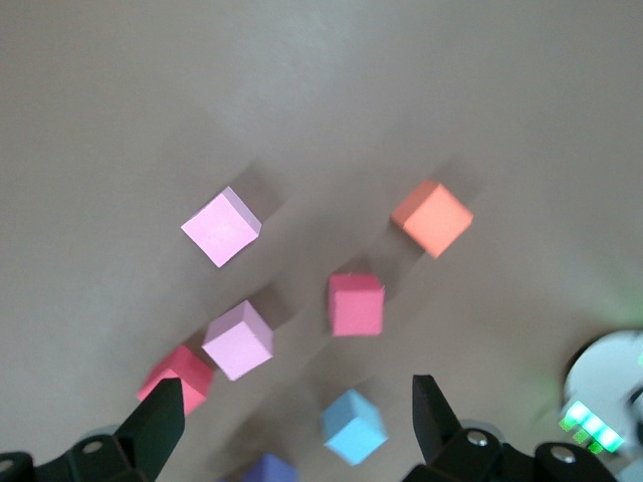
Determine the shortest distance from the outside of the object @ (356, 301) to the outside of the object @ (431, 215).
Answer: 6.7 cm
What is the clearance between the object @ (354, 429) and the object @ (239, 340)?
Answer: 14.0 cm
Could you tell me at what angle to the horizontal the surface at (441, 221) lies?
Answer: 1 degree
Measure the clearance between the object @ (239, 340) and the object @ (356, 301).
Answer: 7.8 cm
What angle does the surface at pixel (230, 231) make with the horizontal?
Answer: 1 degree
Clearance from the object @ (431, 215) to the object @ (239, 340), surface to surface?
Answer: 20.8 cm
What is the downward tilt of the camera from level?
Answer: 73 degrees
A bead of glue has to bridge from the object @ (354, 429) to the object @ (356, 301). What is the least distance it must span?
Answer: 11.6 cm
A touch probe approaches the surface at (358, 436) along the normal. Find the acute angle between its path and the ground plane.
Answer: 89 degrees
